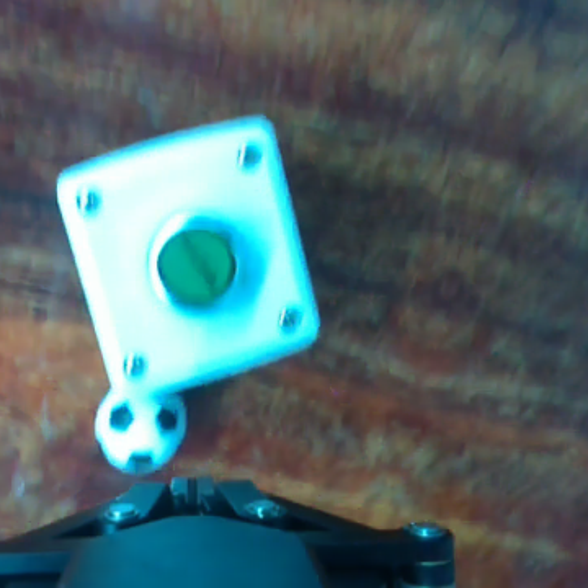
The soccer ball lies at roughly 10.9 in from the camera.
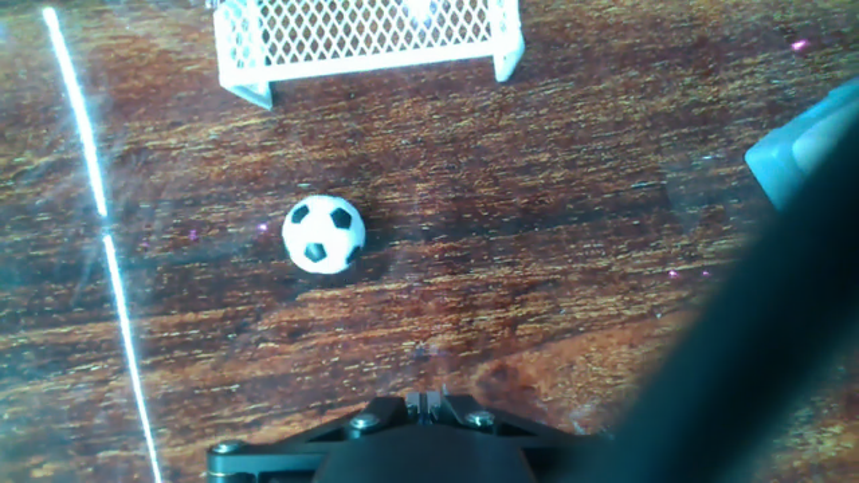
The goal lies at roughly 11.1 in from the camera.
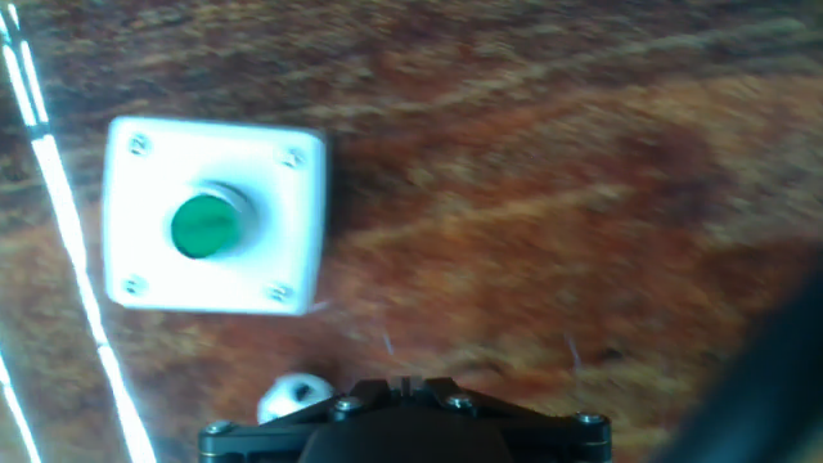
The green button lies at roughly 7.9 in from the camera.
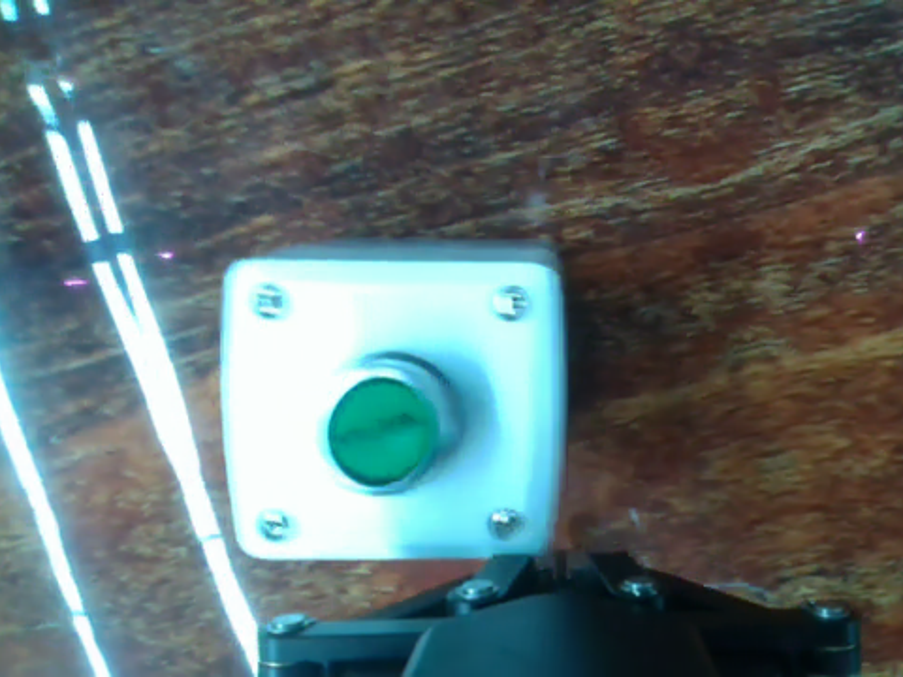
The green button lies at roughly 7.0 in from the camera.
